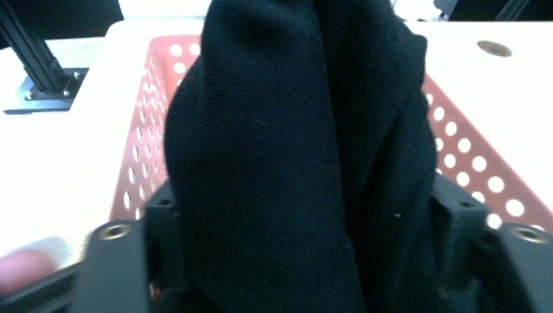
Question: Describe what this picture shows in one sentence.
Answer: A gripper holds a dark piece of fabric in front of a pink basket with holes, which sits on a white surface.

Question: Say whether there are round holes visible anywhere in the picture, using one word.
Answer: Yes

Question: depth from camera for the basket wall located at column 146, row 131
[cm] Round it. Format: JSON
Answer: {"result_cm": 18}

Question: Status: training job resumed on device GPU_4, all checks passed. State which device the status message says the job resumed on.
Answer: GPU_4

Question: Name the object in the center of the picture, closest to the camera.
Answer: A piece of dark fabric

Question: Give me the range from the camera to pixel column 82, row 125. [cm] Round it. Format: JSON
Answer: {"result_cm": 26}

